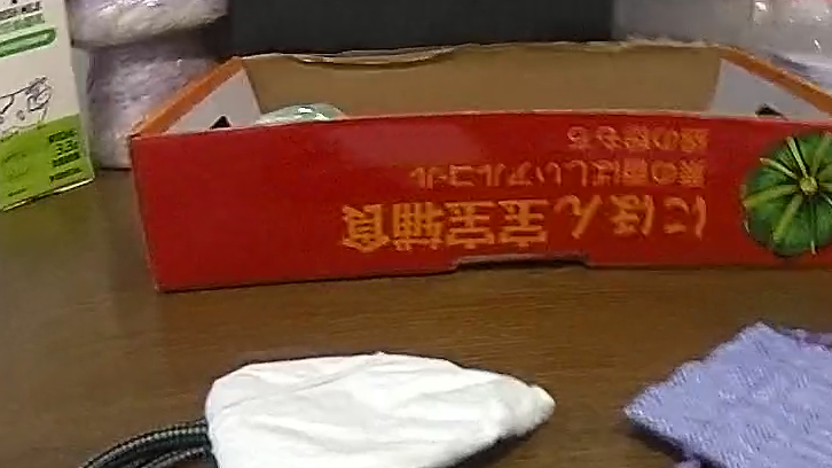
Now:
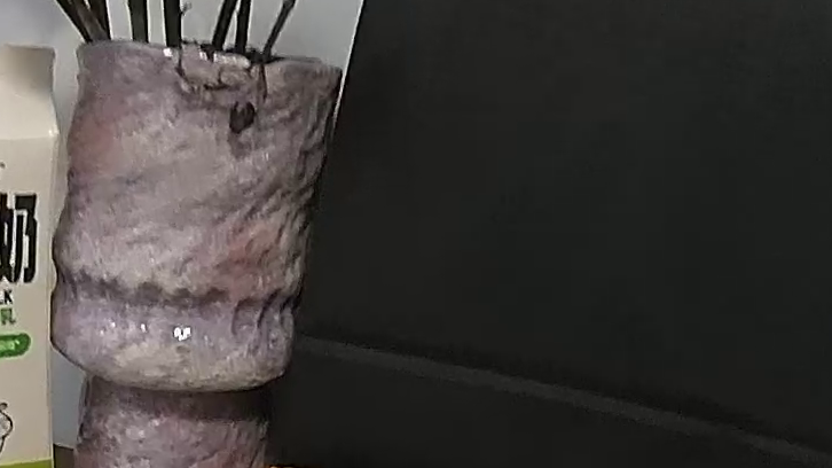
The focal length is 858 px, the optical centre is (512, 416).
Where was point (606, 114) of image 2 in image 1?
out of view
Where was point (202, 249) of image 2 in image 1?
out of view
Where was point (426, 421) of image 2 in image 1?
[324, 5]
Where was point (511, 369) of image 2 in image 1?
out of view
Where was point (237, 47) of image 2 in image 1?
out of view
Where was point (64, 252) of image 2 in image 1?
out of view
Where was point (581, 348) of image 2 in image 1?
out of view
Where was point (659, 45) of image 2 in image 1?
out of view
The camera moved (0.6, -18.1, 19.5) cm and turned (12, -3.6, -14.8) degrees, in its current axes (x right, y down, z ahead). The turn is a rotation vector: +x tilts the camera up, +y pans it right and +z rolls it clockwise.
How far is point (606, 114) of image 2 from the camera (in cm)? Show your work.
In image 1: out of view, so can't triangulate
Depth: about 32.8 cm
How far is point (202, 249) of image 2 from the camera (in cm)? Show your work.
In image 1: out of view, so can't triangulate
Depth: about 33.7 cm
